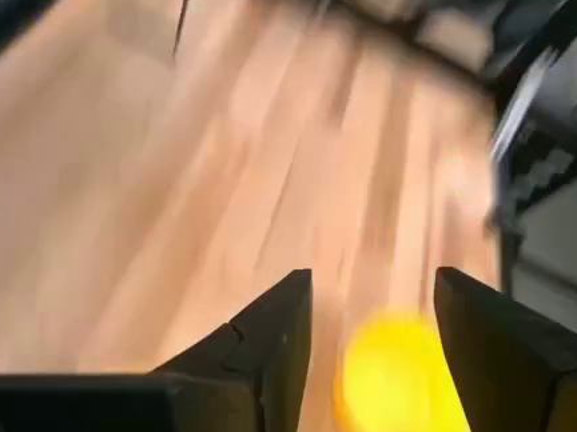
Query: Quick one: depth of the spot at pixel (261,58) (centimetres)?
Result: 53.9 centimetres
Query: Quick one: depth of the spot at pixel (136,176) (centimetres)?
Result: 39.8 centimetres
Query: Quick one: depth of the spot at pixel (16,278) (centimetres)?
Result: 32.4 centimetres
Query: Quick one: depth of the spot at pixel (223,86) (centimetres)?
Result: 49.2 centimetres
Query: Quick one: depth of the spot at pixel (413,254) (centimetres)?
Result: 46.2 centimetres
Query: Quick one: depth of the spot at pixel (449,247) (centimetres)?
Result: 48.7 centimetres
